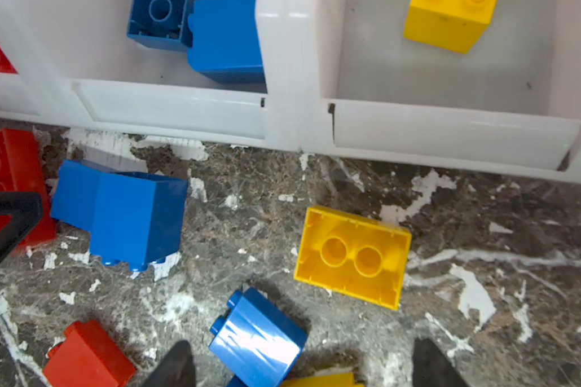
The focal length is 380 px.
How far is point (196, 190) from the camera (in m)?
0.213
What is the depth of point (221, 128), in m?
0.174
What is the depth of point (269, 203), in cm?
20.4
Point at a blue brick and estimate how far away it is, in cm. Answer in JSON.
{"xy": [256, 345], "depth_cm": 18.5}
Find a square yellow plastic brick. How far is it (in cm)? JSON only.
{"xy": [355, 253], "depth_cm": 17.2}
